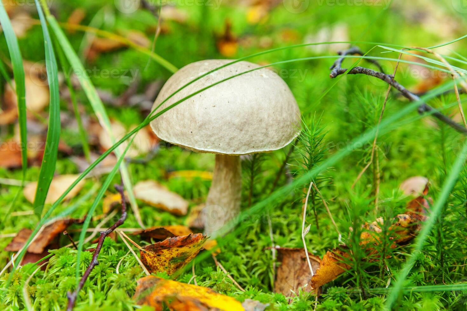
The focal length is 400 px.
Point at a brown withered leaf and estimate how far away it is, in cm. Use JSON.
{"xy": [41, 237], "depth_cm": 21.6}
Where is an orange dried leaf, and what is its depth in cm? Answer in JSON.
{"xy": [172, 253], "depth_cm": 18.8}
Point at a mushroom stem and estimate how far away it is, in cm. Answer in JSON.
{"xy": [222, 194], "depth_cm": 23.9}
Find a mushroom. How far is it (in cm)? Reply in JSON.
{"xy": [226, 124], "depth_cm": 18.1}
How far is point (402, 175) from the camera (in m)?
0.27
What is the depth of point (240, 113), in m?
0.18
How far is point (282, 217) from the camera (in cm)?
24.3
